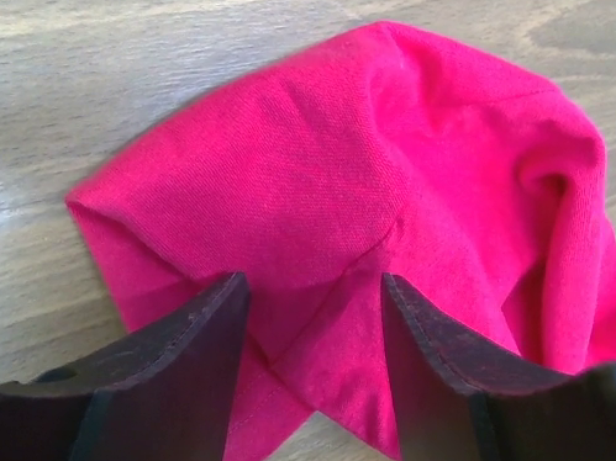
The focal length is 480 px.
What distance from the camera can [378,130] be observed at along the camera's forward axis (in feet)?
0.457

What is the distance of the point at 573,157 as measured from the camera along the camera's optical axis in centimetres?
16.5

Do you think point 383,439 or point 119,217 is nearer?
point 119,217

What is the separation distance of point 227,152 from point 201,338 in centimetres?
5.3

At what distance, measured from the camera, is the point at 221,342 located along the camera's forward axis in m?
0.117

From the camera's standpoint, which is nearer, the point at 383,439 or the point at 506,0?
the point at 383,439

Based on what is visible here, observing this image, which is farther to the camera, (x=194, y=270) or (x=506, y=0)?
(x=506, y=0)

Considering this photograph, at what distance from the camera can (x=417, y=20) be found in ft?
0.581

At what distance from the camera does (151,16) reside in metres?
0.137

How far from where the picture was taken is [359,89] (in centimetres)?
13.5

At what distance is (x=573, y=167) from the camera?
0.165 m

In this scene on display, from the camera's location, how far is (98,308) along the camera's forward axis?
0.138 meters

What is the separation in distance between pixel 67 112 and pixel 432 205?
4.24 inches

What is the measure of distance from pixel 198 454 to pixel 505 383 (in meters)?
0.063

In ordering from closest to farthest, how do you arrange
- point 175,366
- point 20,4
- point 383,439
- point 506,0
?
point 175,366, point 20,4, point 383,439, point 506,0

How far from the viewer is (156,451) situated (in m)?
0.075

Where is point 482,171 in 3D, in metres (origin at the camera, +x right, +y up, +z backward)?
(0.064, 0.022, -0.176)

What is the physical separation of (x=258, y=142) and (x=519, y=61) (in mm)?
134

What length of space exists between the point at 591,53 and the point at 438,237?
0.480 ft

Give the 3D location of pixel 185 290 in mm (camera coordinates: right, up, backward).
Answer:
(-35, -17, -139)

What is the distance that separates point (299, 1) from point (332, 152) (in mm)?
56

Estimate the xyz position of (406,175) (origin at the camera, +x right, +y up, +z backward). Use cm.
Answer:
(3.0, 1.6, -14.3)

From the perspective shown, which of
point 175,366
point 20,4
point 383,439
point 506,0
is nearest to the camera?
point 175,366
